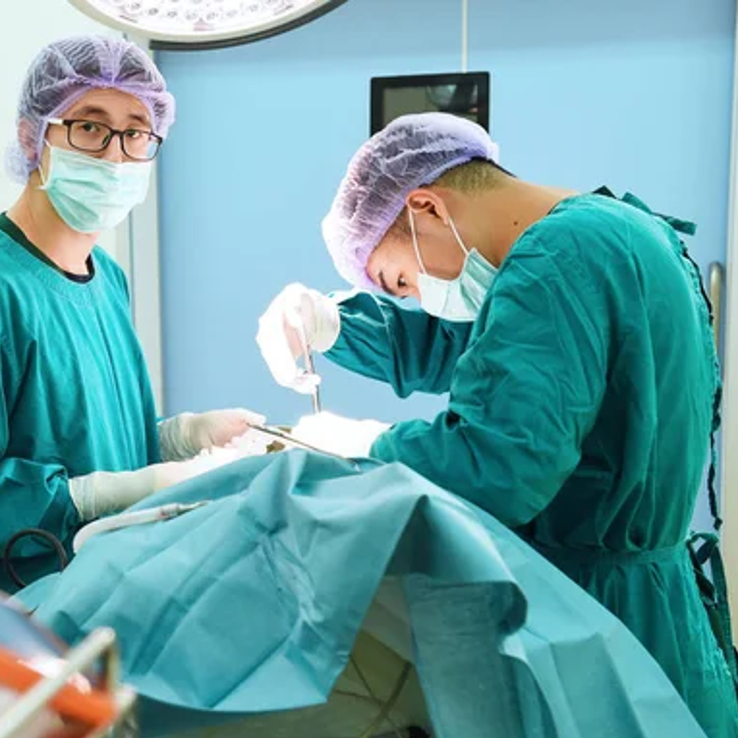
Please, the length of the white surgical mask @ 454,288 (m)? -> Probably 0.17m.
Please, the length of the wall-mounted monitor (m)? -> Probably 0.22m.
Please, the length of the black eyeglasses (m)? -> Probably 0.16m.
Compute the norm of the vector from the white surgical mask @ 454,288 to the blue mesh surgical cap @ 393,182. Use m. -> About 0.16m, straight-line.
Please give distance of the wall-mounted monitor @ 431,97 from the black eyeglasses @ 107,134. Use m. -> It's about 0.85m.
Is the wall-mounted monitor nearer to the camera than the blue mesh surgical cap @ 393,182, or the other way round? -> Closer: the blue mesh surgical cap
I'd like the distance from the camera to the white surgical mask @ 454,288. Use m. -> Looks like 1.78m.
